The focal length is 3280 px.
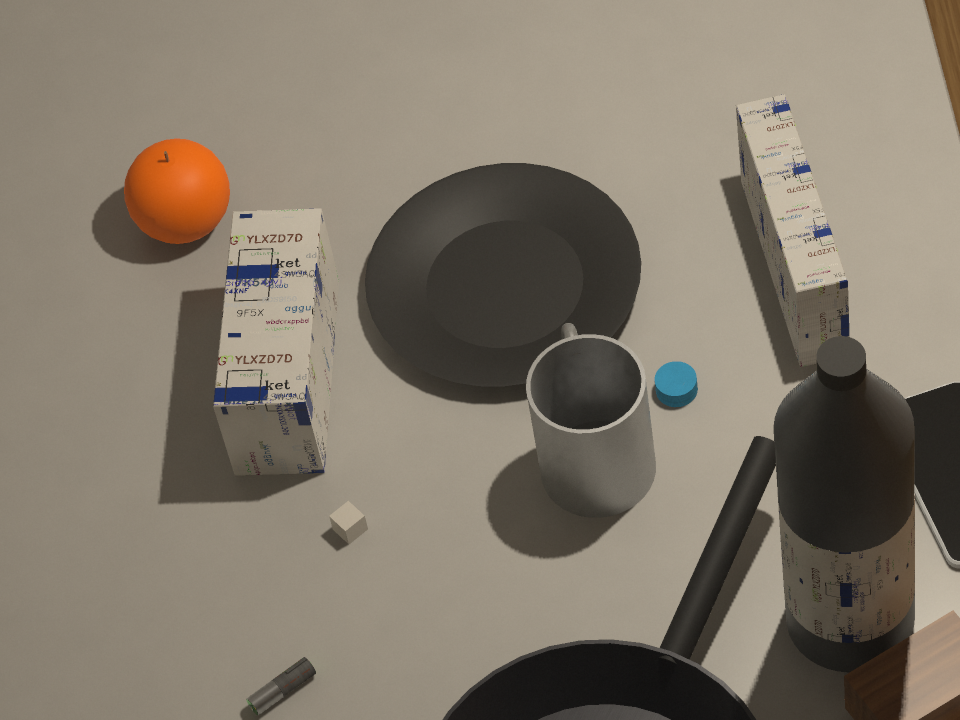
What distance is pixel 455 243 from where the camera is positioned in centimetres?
246.5

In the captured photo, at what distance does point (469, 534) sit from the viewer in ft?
7.614

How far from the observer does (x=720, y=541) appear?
222.4 centimetres

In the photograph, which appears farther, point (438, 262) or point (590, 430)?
point (438, 262)

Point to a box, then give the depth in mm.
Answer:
(277,342), 2323 mm

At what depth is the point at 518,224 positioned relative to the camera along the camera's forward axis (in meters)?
2.469

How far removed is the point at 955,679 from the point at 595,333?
0.396 meters

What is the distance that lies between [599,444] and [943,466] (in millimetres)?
251

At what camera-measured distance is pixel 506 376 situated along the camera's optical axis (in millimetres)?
2376

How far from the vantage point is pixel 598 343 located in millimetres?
2278

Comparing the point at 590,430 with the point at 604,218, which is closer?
the point at 590,430

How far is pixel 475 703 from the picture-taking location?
219.9 cm

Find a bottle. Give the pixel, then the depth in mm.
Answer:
(846, 510), 2057 mm

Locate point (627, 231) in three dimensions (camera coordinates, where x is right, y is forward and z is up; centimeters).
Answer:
(10.9, 243.7, 9.5)

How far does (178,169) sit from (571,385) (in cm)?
35.5

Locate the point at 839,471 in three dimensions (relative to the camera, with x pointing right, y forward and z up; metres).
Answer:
(0.222, 2.030, -0.069)

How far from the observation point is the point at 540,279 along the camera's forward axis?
2.437 m

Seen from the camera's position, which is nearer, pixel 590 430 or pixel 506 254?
pixel 590 430

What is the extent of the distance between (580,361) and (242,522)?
0.889 feet
